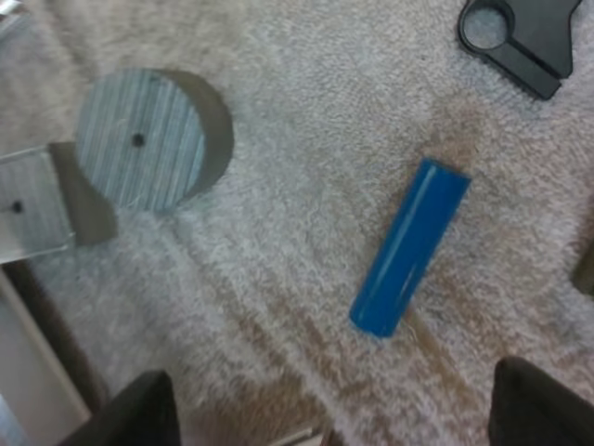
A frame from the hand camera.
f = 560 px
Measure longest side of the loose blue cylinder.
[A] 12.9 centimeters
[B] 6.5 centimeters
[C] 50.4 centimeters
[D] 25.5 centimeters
[B]
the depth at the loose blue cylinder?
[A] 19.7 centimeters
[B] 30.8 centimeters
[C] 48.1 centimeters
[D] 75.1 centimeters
[A]
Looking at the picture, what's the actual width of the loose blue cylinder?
1.7 centimeters
